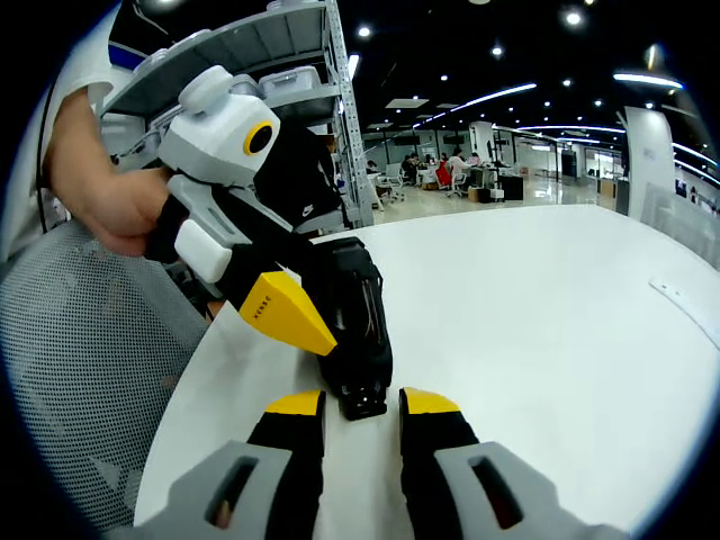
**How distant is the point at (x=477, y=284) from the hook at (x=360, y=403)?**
approx 7.1 inches

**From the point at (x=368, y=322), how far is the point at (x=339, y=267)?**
Around 1.3 inches, point to point.

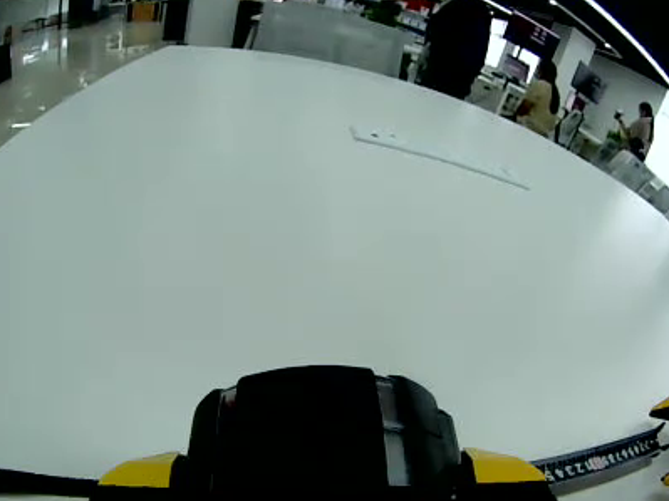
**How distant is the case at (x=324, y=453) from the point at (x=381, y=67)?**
approx 43.8 inches

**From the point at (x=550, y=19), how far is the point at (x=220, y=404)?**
Around 289.8 inches, point to point.

